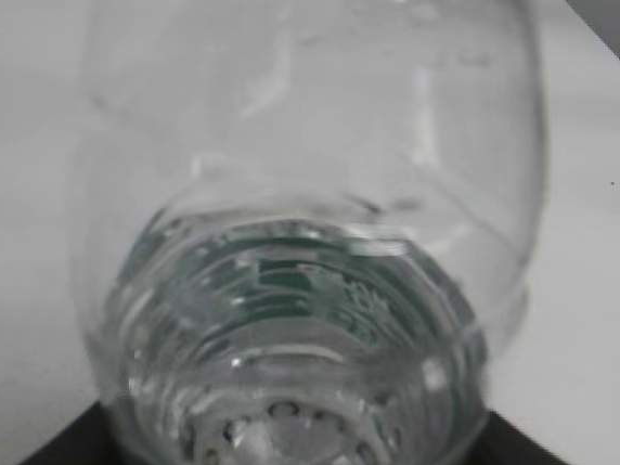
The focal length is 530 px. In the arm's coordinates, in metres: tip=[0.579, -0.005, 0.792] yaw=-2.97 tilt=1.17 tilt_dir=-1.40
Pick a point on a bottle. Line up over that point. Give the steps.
Bottle: at (306, 271)
Going straight down, the gripper lands at: (283, 436)
Gap right in the image: about 0.010 m
Gap up in the image: about 0.080 m
Image right, in the arm's axes = (cos(yaw), sin(yaw)) = (cos(-2.97), sin(-2.97)) = (-0.985, -0.171)
Image up, in the arm's axes = (-sin(yaw), cos(yaw)) = (0.171, -0.985)
Move = gap right * image right + gap up * image up = 0.010 * (-0.985, -0.171) + 0.080 * (0.171, -0.985) = (0.004, -0.081) m
New position = tip + move = (0.579, -0.005) + (0.004, -0.081) = (0.583, -0.086) m
Distance to move = sqrt(0.004^2 + (-0.081)^2) = 0.081 m
Lined up before moving (within 0.02 m)? 0.081 >= 0.02, so no
